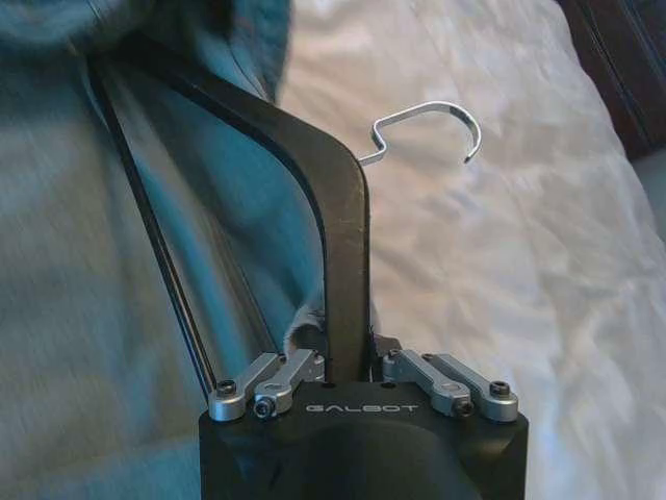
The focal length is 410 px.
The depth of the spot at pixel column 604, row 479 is 51.4 cm.
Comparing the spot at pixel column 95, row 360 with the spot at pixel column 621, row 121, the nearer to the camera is the spot at pixel column 95, row 360.
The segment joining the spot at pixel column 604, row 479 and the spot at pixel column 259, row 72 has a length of 62.2 cm.
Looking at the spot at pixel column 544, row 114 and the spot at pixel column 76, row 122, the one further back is the spot at pixel column 544, row 114.
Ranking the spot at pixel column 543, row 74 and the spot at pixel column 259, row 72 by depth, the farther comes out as the spot at pixel column 543, row 74.
